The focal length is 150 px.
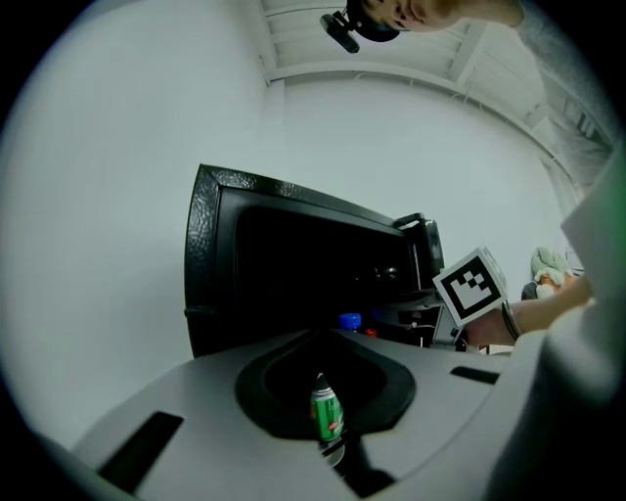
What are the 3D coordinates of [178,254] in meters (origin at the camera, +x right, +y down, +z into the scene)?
(-0.352, 0.009, 0.305)

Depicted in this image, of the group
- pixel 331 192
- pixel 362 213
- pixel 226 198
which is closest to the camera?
pixel 226 198

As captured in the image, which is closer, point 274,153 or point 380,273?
point 380,273

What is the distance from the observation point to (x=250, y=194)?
112 millimetres

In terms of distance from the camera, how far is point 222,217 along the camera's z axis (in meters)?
0.10

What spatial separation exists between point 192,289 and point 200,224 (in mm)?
44

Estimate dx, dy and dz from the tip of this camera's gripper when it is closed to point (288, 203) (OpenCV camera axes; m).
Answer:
(-0.032, -0.098, 0.021)

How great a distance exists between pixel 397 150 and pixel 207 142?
969 mm

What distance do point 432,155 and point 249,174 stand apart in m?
1.14

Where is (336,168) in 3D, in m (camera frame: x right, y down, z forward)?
(0.127, -0.460, 0.752)

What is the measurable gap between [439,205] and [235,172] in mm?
952

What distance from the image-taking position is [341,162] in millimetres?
754

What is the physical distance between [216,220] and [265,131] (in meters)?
1.07

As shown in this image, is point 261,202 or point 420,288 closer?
point 261,202

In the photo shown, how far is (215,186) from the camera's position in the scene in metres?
0.10

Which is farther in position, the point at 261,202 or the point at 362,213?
the point at 362,213

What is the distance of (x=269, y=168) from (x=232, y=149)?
243mm

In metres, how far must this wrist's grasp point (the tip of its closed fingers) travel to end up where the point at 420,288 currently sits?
0.29

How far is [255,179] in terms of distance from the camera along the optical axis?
116 mm

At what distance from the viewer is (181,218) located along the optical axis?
315mm

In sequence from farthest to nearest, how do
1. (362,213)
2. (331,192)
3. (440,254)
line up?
1. (331,192)
2. (440,254)
3. (362,213)

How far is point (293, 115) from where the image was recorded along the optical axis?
2.797 feet

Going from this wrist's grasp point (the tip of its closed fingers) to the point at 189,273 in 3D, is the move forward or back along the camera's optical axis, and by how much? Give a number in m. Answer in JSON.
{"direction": "back", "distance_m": 0.032}

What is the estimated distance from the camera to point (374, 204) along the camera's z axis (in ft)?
2.31

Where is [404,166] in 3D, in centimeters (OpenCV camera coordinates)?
(51.8, -48.7, 70.2)

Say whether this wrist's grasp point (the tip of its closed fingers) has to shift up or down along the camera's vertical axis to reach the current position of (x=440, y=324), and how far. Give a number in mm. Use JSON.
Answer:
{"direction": "down", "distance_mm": 34}

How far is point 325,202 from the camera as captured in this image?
0.517ft
